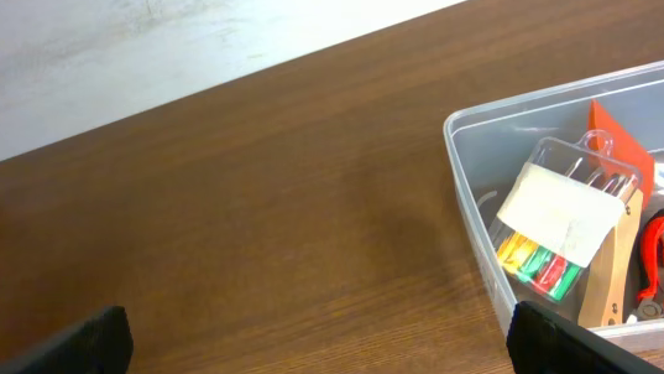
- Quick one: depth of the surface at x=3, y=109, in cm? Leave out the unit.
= 56.2
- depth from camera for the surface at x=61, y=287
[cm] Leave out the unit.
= 43.9
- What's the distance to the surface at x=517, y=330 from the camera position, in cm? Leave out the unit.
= 9.4
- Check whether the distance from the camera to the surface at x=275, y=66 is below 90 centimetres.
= yes
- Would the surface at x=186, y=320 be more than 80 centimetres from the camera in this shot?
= no
